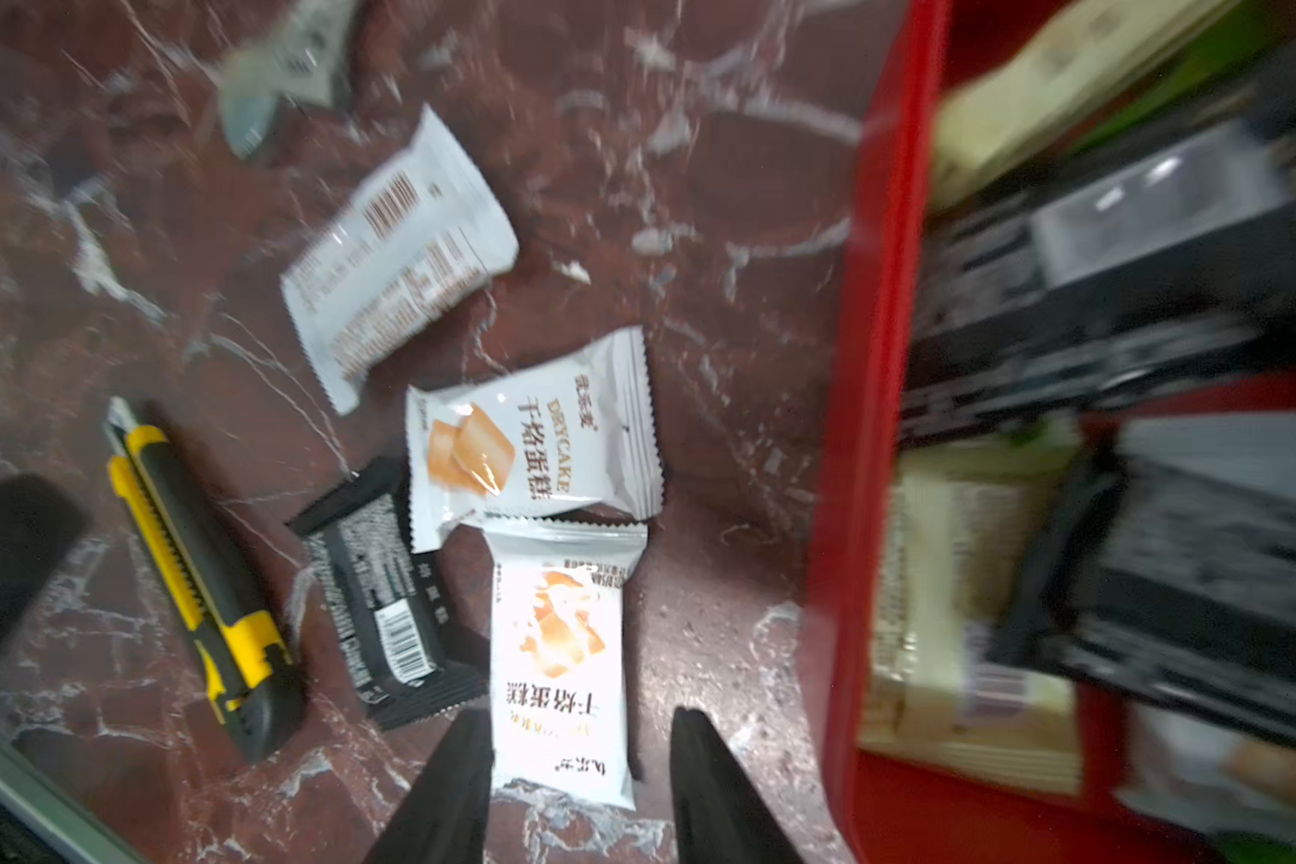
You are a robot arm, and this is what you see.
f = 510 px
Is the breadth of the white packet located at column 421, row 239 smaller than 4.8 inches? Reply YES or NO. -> YES
